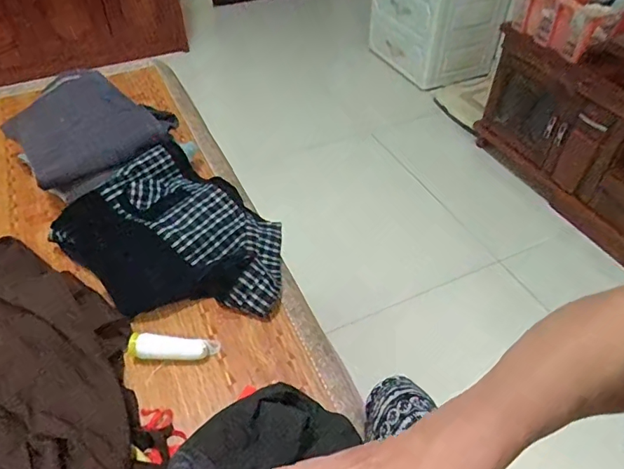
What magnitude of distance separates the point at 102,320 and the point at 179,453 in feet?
0.855

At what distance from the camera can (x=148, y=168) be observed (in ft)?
3.038

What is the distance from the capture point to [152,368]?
73.7cm

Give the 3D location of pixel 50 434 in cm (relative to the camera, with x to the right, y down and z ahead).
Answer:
(-32.0, 24.4, 57.2)

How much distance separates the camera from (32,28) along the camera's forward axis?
1796 mm

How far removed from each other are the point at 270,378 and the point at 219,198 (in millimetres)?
351

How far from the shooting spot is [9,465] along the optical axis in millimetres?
550

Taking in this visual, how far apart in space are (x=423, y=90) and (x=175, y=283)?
1.630 metres

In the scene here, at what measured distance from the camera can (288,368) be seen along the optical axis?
2.441 ft

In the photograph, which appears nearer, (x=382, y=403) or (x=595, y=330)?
(x=595, y=330)

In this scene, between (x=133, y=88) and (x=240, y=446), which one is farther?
(x=133, y=88)

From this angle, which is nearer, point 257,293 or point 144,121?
point 257,293

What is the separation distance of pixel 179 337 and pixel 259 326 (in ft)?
0.429

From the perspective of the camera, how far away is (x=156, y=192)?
92.4cm

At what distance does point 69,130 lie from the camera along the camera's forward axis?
917 mm

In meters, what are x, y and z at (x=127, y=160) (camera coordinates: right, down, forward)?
(-0.362, -0.146, 0.919)

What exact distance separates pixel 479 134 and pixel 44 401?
5.403ft

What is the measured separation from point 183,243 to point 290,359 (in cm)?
27.9

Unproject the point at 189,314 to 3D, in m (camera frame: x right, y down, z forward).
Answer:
(-0.213, 0.139, 0.813)

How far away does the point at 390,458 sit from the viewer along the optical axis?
27.0 cm

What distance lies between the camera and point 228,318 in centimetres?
80.1

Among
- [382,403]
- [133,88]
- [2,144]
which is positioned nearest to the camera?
[382,403]

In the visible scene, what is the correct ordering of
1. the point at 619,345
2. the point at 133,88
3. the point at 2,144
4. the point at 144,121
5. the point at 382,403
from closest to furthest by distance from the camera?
1. the point at 619,345
2. the point at 382,403
3. the point at 144,121
4. the point at 2,144
5. the point at 133,88
